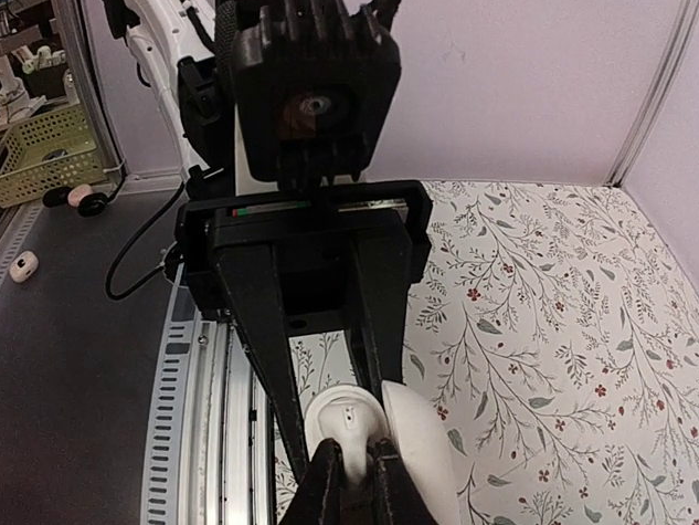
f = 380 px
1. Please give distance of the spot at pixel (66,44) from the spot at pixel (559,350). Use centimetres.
78.9 cm.
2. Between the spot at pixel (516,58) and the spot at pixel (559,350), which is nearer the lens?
The spot at pixel (559,350).
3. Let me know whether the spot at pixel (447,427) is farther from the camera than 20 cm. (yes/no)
Yes.
